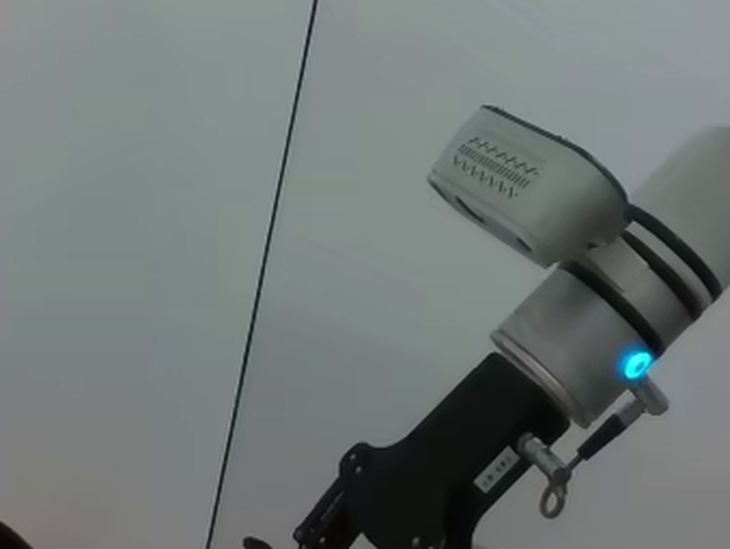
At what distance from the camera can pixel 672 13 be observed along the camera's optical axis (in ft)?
3.190

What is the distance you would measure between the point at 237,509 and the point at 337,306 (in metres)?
0.161

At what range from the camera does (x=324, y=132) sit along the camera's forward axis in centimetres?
97.2

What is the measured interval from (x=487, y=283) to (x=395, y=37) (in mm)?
197

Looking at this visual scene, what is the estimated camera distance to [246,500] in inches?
37.31

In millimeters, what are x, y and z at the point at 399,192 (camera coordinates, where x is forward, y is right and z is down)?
(967, 25, -60)

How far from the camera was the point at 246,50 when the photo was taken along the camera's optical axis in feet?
2.948

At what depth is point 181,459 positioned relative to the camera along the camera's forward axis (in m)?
0.904

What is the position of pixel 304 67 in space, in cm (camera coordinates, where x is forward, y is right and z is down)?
(97.8, -4.5, -15.6)

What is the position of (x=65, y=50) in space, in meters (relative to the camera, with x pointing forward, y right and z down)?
(0.701, -0.163, -0.122)

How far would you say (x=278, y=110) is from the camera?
0.952 m

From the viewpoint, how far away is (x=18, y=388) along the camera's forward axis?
707 mm

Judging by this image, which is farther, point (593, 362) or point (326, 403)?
point (326, 403)

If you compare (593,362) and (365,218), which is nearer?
(593,362)

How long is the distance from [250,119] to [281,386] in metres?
0.195

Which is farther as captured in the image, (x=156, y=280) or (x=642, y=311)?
(x=156, y=280)

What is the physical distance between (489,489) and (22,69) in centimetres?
31.7

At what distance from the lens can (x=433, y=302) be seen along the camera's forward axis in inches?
37.70

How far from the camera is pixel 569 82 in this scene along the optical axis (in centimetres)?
97.0

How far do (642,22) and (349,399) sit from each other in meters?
0.349

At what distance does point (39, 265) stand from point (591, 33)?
0.467 meters
